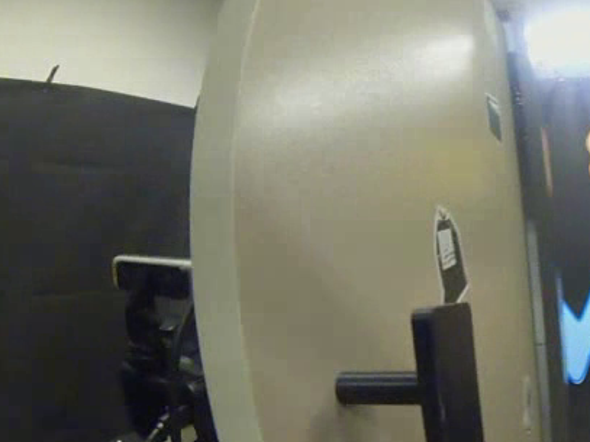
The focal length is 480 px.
Checking point 373,94 against point 532,186, the farther from the camera turns out to be point 532,186.
Point 576,200 sits 826 mm from the camera.
Checking point 461,257 against point 251,405, the farther from the camera turns out to be point 461,257.
Between point 205,116 and point 583,215, the nearer to the camera turns out to be point 205,116.
